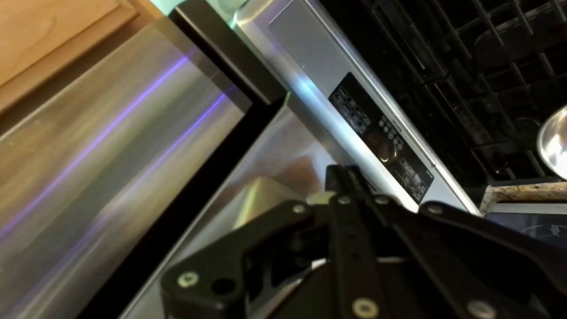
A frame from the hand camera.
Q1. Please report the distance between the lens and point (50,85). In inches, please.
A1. 8.8 in

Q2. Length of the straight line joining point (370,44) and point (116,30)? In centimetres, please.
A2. 60.8 cm

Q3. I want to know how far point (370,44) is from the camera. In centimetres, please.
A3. 73.9 cm

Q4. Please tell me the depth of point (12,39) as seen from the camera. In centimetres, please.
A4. 21.0 cm

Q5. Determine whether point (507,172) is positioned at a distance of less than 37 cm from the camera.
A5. no

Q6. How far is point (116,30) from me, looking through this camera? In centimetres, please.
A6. 25.0 cm

